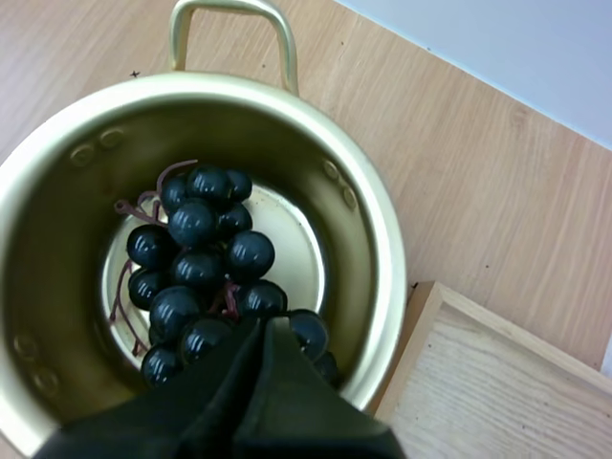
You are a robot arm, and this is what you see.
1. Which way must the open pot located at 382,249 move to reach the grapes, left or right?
left
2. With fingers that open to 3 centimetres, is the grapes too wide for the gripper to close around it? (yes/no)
no
